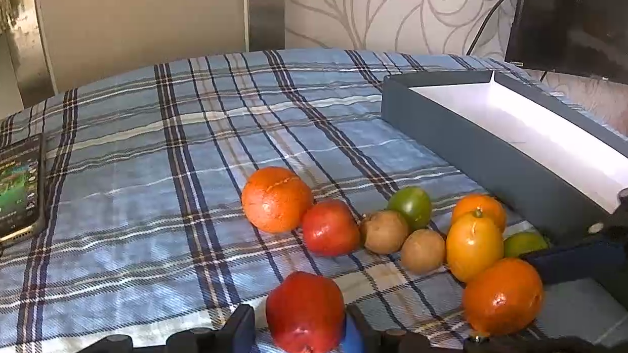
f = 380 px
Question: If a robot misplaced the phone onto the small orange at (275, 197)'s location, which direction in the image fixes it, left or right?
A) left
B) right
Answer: A) left

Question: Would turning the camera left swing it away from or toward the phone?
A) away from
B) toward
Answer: B) toward

